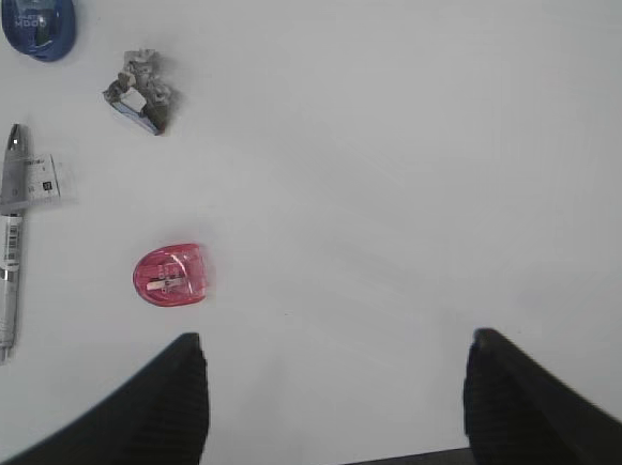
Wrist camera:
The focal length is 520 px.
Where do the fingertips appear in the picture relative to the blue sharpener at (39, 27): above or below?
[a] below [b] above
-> [a] below
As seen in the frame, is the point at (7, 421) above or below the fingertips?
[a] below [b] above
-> [a] below
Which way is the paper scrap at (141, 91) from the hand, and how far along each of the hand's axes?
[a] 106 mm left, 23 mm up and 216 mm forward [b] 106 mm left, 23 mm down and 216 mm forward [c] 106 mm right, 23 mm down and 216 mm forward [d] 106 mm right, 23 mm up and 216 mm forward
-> [a] 106 mm left, 23 mm up and 216 mm forward
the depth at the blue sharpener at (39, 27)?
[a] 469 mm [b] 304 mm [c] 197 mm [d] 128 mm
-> [b] 304 mm
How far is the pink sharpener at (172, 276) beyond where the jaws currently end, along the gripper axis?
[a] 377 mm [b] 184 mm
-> [b] 184 mm
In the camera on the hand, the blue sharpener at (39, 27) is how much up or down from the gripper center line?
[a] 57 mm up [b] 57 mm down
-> [a] 57 mm up
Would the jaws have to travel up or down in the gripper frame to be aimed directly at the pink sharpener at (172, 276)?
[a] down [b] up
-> [a] down
